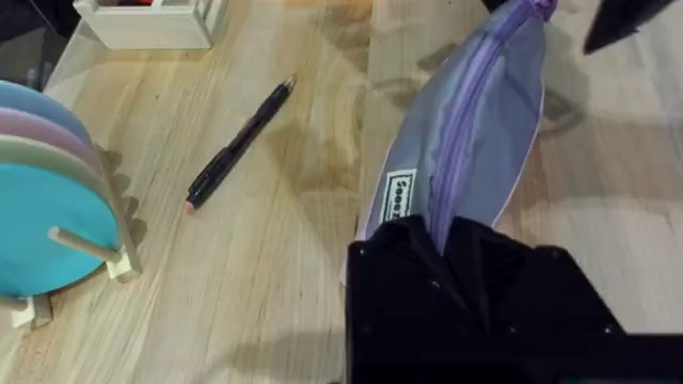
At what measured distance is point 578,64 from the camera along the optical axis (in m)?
0.326

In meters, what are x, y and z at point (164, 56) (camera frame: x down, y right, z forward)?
(-0.137, -0.170, 0.381)

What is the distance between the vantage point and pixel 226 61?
369 mm

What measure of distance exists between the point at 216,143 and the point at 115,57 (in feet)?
0.536

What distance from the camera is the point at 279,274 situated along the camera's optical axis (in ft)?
0.896

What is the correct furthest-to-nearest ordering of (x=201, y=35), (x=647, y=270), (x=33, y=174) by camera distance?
(x=201, y=35) → (x=647, y=270) → (x=33, y=174)

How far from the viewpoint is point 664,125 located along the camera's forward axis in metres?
0.293

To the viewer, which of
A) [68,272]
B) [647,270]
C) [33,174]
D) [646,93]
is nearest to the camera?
[33,174]

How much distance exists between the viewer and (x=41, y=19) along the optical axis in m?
1.531

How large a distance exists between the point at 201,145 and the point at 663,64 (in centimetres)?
38.7

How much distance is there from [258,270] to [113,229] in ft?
0.326

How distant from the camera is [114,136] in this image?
343mm

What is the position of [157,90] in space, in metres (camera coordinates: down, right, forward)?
(-0.099, -0.169, 0.363)

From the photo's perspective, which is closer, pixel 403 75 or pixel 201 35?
pixel 403 75

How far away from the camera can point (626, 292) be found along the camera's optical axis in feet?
0.803

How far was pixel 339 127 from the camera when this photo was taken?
0.322m

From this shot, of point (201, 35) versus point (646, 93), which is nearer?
point (646, 93)

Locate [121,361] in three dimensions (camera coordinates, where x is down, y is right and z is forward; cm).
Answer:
(11.0, -14.4, 25.8)

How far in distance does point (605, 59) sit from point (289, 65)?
27.1 cm

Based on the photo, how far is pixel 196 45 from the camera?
1.235 feet

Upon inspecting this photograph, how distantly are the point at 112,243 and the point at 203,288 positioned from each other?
0.068 m

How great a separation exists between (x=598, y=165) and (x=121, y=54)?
0.437m
